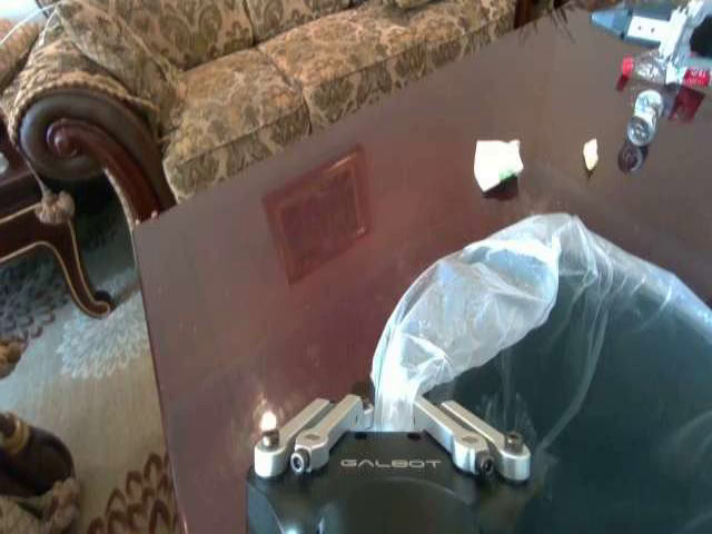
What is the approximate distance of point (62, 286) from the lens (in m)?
1.55

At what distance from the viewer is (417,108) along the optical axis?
104.0 cm

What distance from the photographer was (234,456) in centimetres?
51.5

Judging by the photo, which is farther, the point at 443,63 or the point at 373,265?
the point at 443,63

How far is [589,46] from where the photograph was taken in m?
1.14

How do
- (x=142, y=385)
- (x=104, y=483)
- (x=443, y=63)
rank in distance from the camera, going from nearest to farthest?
(x=104, y=483), (x=142, y=385), (x=443, y=63)

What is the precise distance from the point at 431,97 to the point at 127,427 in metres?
1.23

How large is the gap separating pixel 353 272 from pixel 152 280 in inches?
16.67

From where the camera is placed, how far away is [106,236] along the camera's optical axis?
1686 mm

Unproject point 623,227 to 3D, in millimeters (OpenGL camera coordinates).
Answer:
(493, 57, -674)

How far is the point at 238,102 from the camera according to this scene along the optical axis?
1.32m

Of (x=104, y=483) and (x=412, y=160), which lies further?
(x=104, y=483)

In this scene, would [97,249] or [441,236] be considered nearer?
[441,236]

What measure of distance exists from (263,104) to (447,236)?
89.5 centimetres

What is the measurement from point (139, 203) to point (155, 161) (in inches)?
4.66

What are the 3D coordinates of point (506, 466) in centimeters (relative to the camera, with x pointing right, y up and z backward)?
(5.2, -5.3, -12.8)

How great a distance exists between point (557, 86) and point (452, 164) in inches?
16.56

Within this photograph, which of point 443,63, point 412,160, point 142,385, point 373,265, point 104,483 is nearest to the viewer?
point 373,265

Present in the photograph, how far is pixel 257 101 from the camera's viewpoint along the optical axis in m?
1.32

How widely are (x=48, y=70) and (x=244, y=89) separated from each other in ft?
1.89

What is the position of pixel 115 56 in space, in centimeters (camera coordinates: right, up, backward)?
(-78.1, 50.8, -115.4)

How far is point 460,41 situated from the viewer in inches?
62.37

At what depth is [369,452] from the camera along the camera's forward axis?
14.2 centimetres
